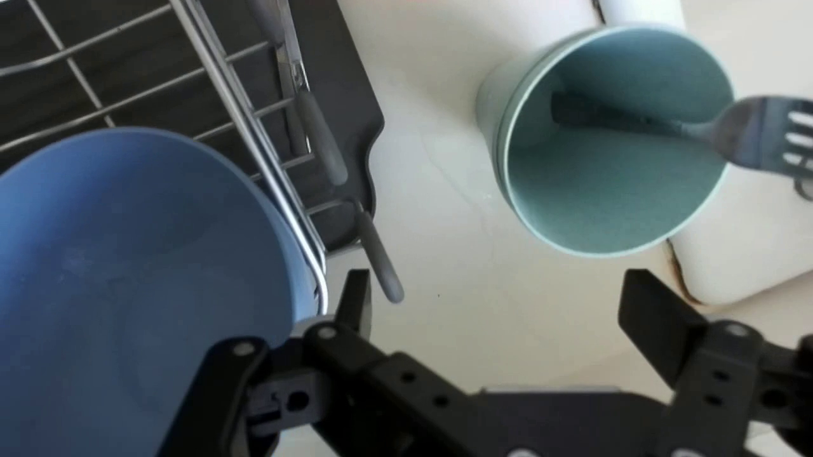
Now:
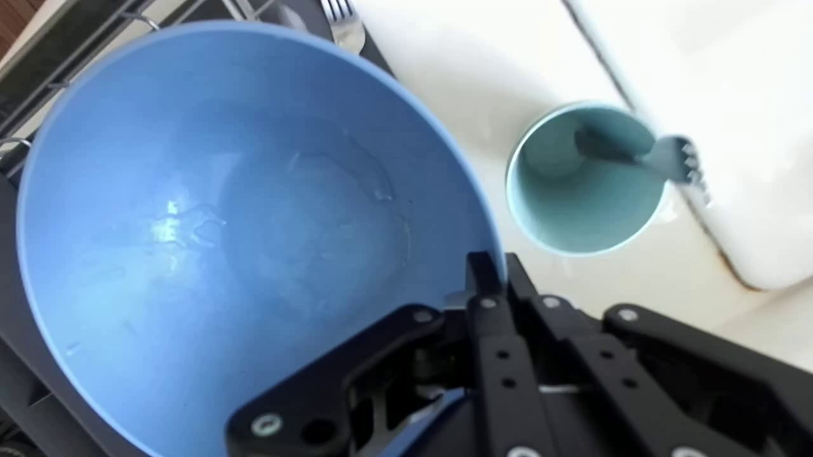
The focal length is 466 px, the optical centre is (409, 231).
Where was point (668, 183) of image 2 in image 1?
[728, 167]
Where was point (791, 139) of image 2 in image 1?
hidden
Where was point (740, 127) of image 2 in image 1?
hidden
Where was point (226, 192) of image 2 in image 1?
out of view
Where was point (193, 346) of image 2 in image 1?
out of view
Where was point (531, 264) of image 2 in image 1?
[467, 254]
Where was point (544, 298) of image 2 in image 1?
on the gripper
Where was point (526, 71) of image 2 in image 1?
out of view
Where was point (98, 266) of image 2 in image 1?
out of view
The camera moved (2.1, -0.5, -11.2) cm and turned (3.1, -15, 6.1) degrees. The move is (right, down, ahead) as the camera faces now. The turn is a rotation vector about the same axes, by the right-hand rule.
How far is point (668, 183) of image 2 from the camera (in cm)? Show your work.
Match in image 1: (728, 167)
Lens distortion: small
Corrected for the turn = (728, 167) rotated by (-3.1, 15, -6.1) degrees = (937, 130)
Parallax in x = 937 - 668 = 269 px
Pixels from centre = 937 - 409 = 528 px
Depth = (focal length × move right - pixels from centre × move ahead) / parallax = (466 × 2.1 - 528 × (-11.2)) / 269 = (978.6 - (-5913.6)) / 269 = 6892.2 / 269 = 25.6 cm
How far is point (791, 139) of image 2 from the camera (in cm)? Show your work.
Match in image 1: hidden, so can't triangulate
Estimated depth ≈ 36.3 cm
